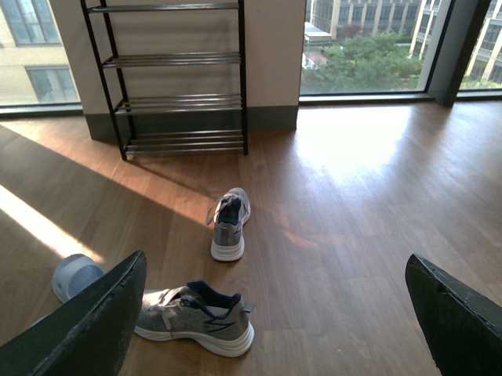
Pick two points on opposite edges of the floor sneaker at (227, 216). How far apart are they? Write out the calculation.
Actual span ~ 18.9 cm
Edge pixels: (220, 260), (233, 188)
Apparent span = sqrt((233 - 220)**2 + (260 - 188)**2) = 73 px
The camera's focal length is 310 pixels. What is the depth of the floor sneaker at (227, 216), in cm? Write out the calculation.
Depth = focal length * actual span / apparent span = 310 * 18.9 / 73 = 80.3 cm
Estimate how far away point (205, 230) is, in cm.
89.0
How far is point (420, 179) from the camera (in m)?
1.14
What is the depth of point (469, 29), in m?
1.48
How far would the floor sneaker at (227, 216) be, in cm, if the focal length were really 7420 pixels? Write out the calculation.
Depth = focal length * actual span / apparent span = 7420 * 18.9 / 73 = 1921.1 cm
